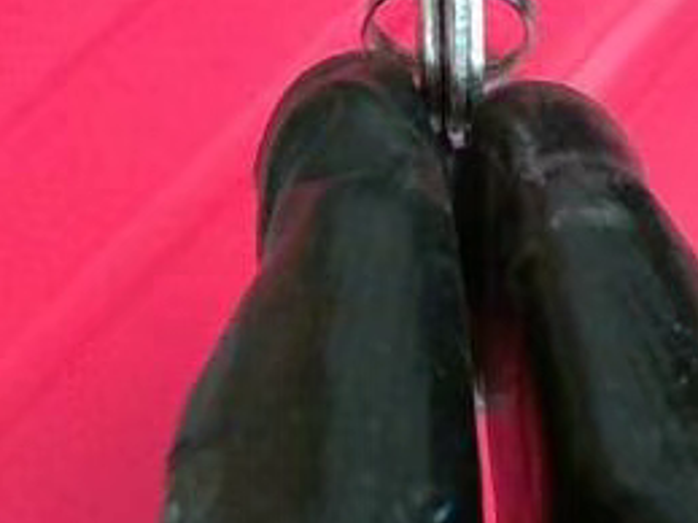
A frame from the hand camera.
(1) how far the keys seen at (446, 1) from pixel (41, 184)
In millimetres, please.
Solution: 139
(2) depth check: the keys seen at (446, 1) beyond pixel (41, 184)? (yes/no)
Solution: no
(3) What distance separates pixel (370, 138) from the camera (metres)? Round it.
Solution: 0.08
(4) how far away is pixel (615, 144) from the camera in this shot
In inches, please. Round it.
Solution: 3
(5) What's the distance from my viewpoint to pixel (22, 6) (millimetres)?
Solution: 235
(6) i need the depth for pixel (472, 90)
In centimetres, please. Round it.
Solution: 9
